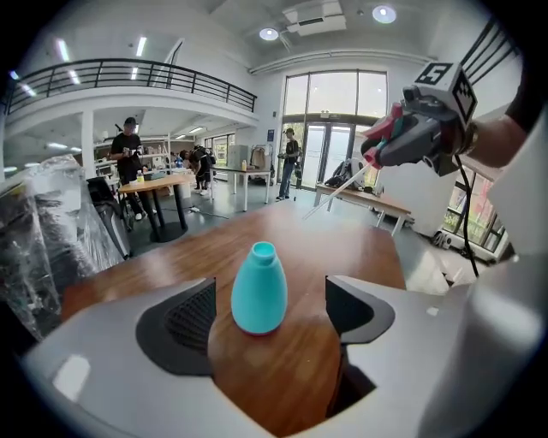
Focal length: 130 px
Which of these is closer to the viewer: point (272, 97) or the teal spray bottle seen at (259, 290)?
The teal spray bottle seen at (259, 290) is nearer the lens.
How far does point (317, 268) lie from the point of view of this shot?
Roughly 1.0 feet from the viewpoint.
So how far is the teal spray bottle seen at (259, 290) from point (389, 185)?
Roughly 13.6 feet.
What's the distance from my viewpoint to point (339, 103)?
It's roughly 9.6 feet from the lens.
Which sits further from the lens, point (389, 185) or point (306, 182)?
Point (306, 182), it's more distant.
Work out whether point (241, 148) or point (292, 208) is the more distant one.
Farther: point (241, 148)
